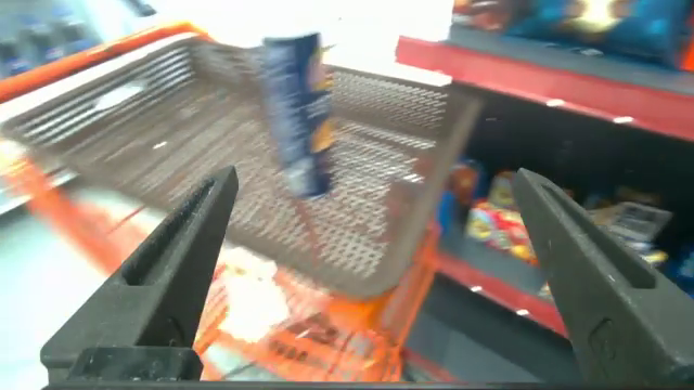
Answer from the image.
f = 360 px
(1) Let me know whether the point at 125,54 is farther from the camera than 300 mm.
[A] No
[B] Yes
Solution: [B] Yes
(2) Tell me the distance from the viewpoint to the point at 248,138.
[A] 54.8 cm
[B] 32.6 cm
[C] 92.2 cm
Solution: [A] 54.8 cm
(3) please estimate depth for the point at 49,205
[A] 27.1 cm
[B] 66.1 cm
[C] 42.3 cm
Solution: [C] 42.3 cm
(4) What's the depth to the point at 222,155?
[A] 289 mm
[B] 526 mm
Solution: [B] 526 mm
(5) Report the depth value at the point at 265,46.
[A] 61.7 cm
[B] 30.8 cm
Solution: [B] 30.8 cm
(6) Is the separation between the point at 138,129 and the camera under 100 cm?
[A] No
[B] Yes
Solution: [B] Yes
